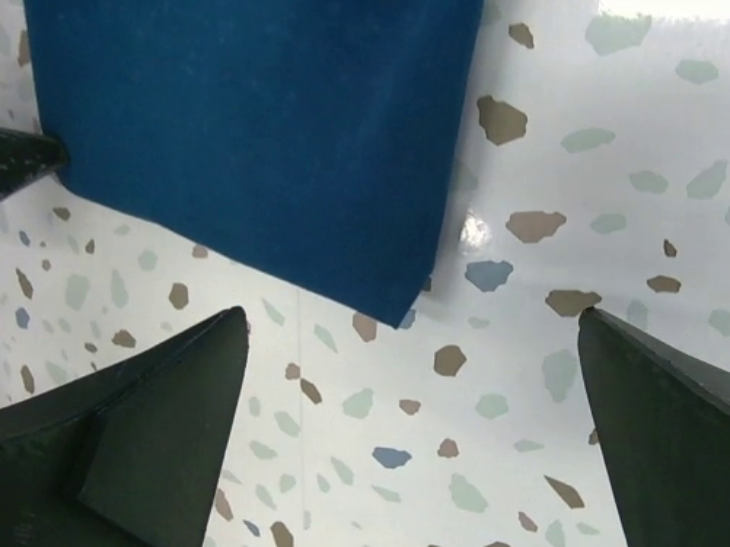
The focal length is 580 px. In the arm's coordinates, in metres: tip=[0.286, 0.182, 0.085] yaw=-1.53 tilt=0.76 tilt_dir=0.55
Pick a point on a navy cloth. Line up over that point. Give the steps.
Navy cloth: pixel (251, 59)
Going straight down, the gripper lands at: (495, 260)
Error right in the picture ≈ -0.097 m
Error up in the picture ≈ 0.074 m
Picture right, in the arm's axes = (cos(yaw), sin(yaw)) = (cos(-1.53), sin(-1.53)) = (0.041, -0.999)
Picture up, in the arm's axes = (-sin(yaw), cos(yaw)) = (0.999, 0.041)
Move = error right * picture right + error up * picture up = -0.097 * (0.041, -0.999) + 0.074 * (0.999, 0.041) = (0.070, 0.100) m
Target = tip + move = (0.286, 0.182) + (0.070, 0.100) = (0.356, 0.282) m
Length of the move = sqrt(0.070^2 + 0.100^2) = 0.122 m
Lined up before the move (within 0.02 m)? 0.122 >= 0.02, so no
